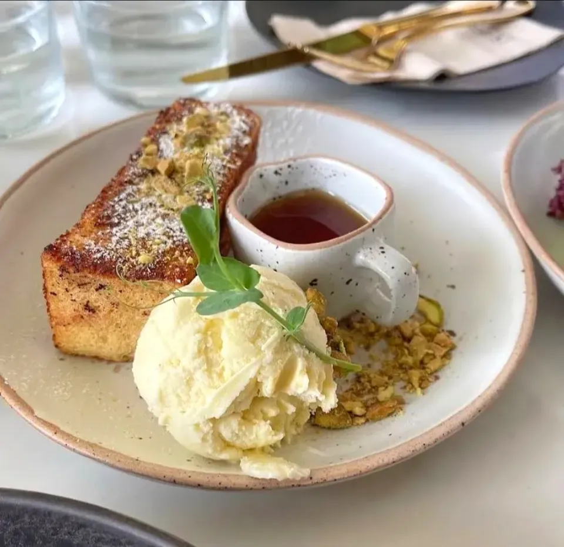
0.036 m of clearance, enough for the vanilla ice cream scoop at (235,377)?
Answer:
no
